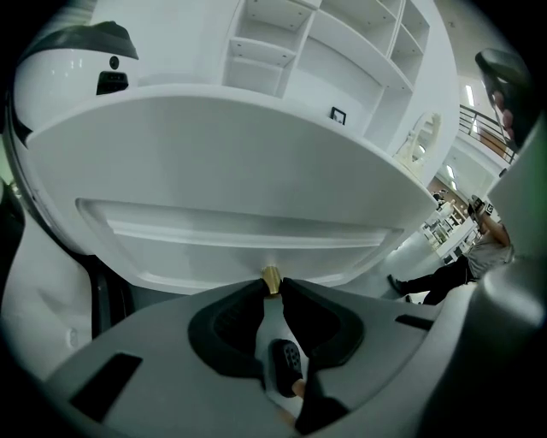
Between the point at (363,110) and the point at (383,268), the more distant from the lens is the point at (383,268).
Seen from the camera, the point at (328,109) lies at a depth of 64.6 cm.
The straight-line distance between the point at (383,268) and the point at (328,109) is 148.4 cm.
